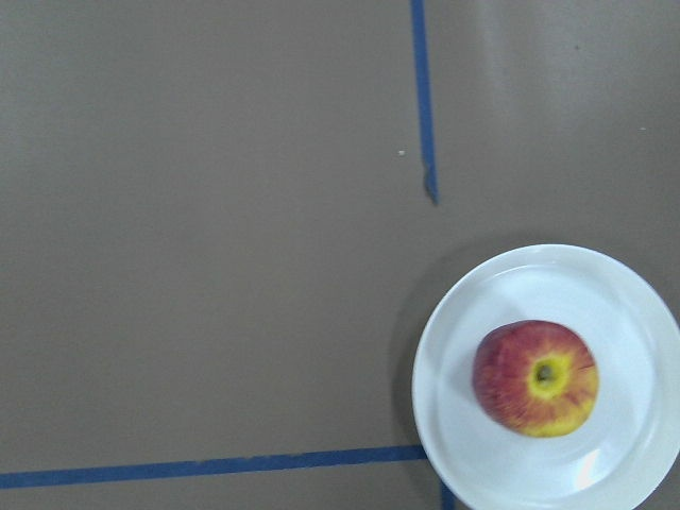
### What's the depth of pixel (340,329) in this frame?
344 millimetres

### What's the distance to pixel (647,142) from the camera position?
362 millimetres

### Camera distance of pixel (661,441)?
329 millimetres

### Depth estimate for pixel (329,240), please.
351 millimetres

### Give the depth of pixel (600,57) relative to the camera.
369 millimetres

